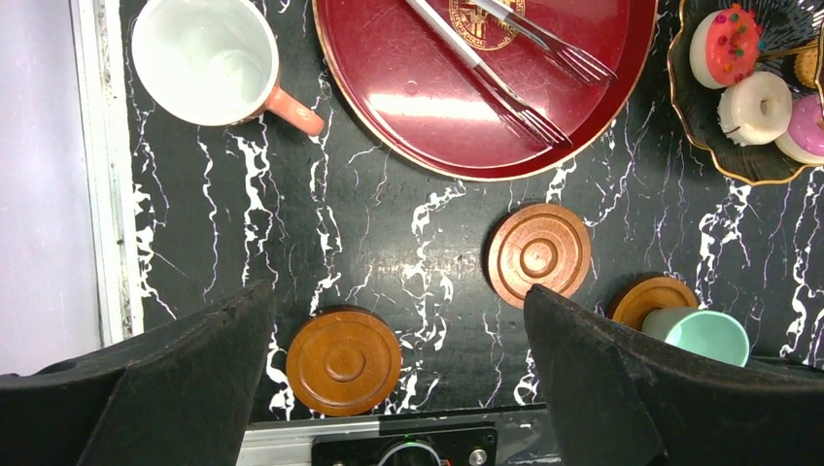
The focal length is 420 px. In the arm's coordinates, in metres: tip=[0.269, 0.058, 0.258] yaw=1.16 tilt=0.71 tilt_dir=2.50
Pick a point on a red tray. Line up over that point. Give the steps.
Red tray: at (407, 84)
Going straight down, the gripper lands at: (349, 207)
Gap right in the image ≈ 0.052 m
Gap up in the image ≈ 0.108 m
Image right, in the arm's axes = (cos(yaw), sin(yaw)) = (cos(1.16), sin(1.16)) = (0.399, 0.917)
Image up, in the arm's axes = (-sin(yaw), cos(yaw)) = (-0.917, 0.399)
Move = gap right · image right + gap up · image up = 0.052 · (0.399, 0.917) + 0.108 · (-0.917, 0.399) = (-0.078, 0.091) m
Target = tip + move = (0.269, 0.058) + (-0.078, 0.091) = (0.191, 0.149) m
Length of the move = √((-0.078)² + 0.091²) = 0.120 m
Lined up before moving (within 0.02 m)? 0.120 ≥ 0.02, so no
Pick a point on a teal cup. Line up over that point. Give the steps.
Teal cup: at (704, 332)
Going straight down, the gripper lands at: (349, 207)
Gap right in the image ≈ 0.345 m
Gap up in the image ≈ -0.123 m
Image right, in the arm's axes = (cos(yaw), sin(yaw)) = (cos(1.16), sin(1.16)) = (0.399, 0.917)
Image up, in the arm's axes = (-sin(yaw), cos(yaw)) = (-0.917, 0.399)
Move = gap right · image right + gap up · image up = 0.345 · (0.399, 0.917) + (-0.123) · (-0.917, 0.399) = (0.250, 0.267) m
Target = tip + move = (0.269, 0.058) + (0.250, 0.267) = (0.519, 0.325) m
Length of the move = √(0.250² + 0.267²) = 0.366 m
Lined up before moving (within 0.02 m)? 0.366 ≥ 0.02, so no
